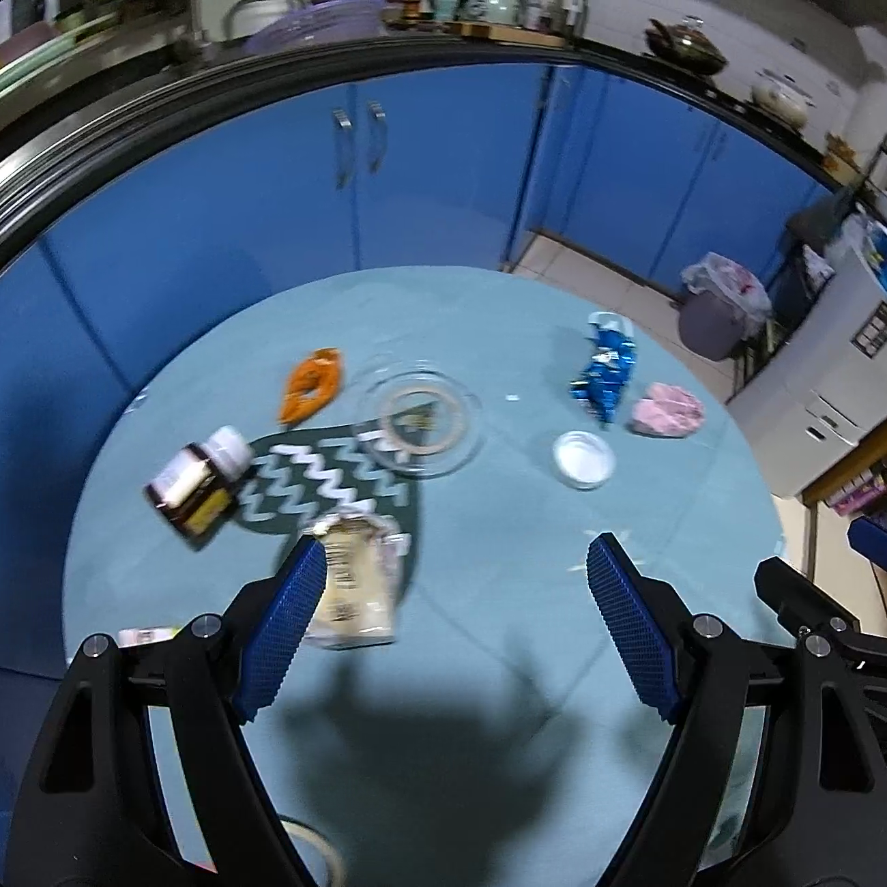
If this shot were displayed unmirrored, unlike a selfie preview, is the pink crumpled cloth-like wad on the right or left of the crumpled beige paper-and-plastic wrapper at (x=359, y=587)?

right

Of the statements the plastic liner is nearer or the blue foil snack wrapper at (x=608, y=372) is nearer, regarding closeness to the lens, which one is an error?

the plastic liner is nearer

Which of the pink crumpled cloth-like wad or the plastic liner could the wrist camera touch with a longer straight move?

the plastic liner

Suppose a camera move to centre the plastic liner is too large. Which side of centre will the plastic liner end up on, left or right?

left

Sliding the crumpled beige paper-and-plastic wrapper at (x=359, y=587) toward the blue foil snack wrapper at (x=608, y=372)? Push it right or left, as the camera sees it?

right

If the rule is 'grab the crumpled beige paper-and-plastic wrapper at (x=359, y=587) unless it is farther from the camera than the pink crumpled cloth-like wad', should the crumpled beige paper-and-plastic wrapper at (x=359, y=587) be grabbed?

yes

